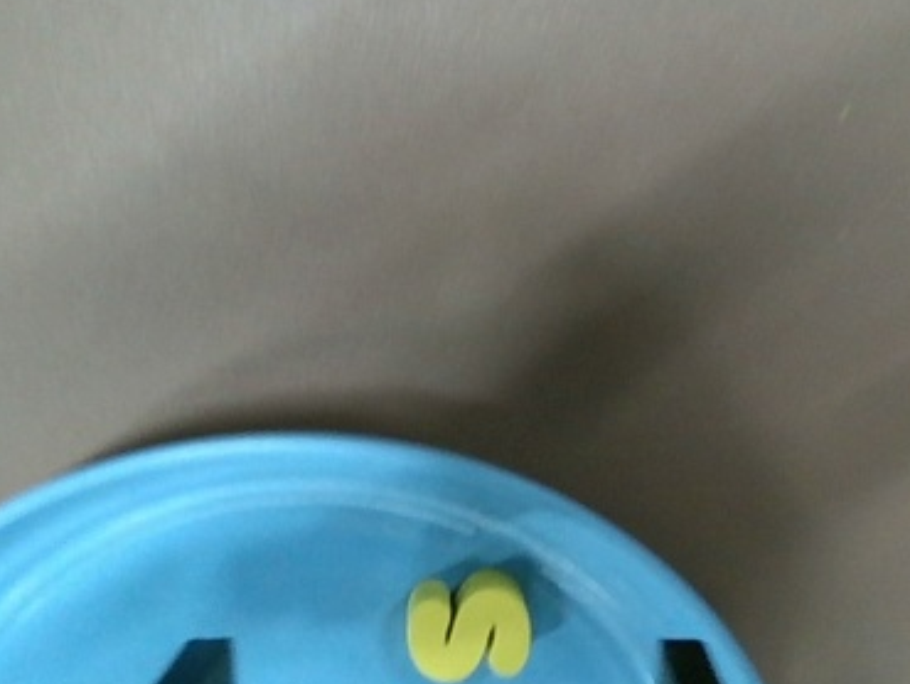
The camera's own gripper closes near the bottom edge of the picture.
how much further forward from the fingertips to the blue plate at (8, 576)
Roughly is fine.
1 cm.
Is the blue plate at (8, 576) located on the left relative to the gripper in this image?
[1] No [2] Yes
[2]
